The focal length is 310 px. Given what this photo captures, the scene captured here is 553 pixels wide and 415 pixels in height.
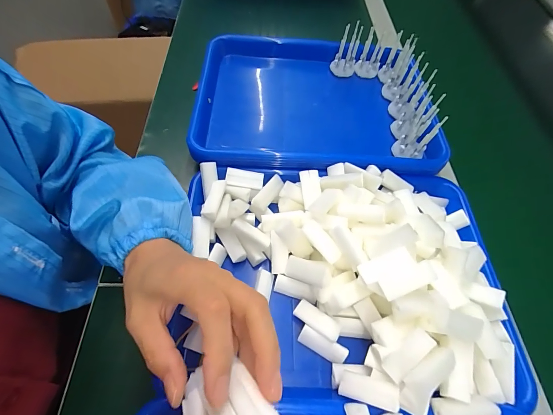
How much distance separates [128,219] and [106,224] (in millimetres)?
39

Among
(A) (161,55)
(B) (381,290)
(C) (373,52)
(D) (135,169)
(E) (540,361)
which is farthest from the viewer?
(A) (161,55)

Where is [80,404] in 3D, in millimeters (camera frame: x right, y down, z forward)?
(-187, 187, 293)

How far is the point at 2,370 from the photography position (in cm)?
20.4

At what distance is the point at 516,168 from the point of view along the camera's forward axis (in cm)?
171.2

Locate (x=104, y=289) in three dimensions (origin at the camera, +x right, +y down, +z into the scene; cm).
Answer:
(-18.1, 8.5, 32.0)

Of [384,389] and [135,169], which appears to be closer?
[384,389]

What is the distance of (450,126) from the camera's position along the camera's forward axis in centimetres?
187.9

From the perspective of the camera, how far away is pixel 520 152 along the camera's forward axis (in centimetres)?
164.0

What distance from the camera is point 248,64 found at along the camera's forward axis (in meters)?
0.494

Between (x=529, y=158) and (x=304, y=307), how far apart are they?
188.1 cm

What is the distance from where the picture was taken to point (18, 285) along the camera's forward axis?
21.1 cm

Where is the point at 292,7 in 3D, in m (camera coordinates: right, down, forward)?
(0.036, -0.454, 0.676)

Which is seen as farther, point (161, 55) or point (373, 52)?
point (161, 55)

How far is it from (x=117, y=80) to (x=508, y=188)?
2.120 metres

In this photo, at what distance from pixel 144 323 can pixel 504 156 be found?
2.090 metres

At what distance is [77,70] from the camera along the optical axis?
79.1cm

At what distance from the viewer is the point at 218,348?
165 millimetres

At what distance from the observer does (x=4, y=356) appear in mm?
205

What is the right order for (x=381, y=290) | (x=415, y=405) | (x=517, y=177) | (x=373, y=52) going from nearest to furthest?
1. (x=415, y=405)
2. (x=381, y=290)
3. (x=373, y=52)
4. (x=517, y=177)

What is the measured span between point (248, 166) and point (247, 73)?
0.653ft

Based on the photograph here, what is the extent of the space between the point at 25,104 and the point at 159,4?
1.083m

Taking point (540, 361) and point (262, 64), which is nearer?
point (262, 64)
